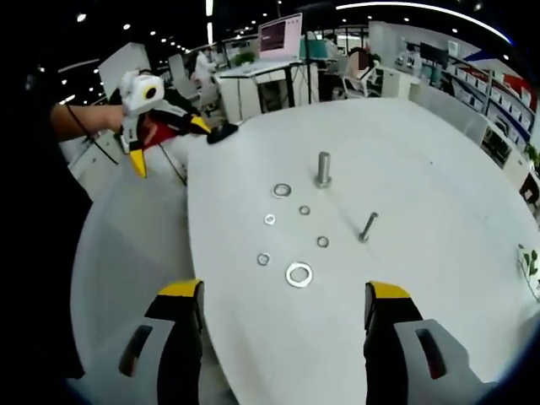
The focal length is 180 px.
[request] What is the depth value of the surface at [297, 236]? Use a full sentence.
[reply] The range from the camera to the surface at [297, 236] is 25.8cm.
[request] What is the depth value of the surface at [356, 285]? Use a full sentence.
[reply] The range from the camera to the surface at [356, 285] is 19.7cm.
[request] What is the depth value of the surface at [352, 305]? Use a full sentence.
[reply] The range from the camera to the surface at [352, 305] is 18.2cm.
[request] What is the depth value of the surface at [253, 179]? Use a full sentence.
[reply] The range from the camera to the surface at [253, 179] is 35.4cm.
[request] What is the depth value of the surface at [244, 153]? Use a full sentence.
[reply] The range from the camera to the surface at [244, 153] is 42.3cm.
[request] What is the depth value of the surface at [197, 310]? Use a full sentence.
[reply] The range from the camera to the surface at [197, 310] is 6.7cm.
